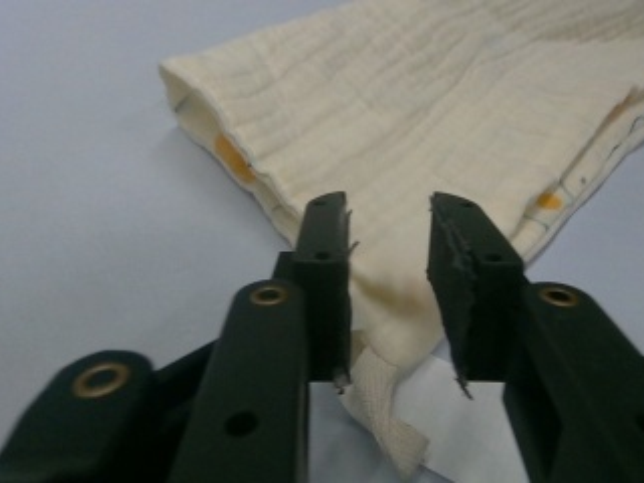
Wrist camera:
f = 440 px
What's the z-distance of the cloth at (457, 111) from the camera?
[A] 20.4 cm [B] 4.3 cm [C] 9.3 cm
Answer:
[A] 20.4 cm
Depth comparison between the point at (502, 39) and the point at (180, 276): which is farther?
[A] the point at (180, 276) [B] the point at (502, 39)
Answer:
[B] the point at (502, 39)
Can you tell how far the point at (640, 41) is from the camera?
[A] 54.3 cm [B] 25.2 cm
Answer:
[B] 25.2 cm
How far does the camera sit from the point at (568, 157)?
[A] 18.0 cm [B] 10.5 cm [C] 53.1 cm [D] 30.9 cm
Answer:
[A] 18.0 cm
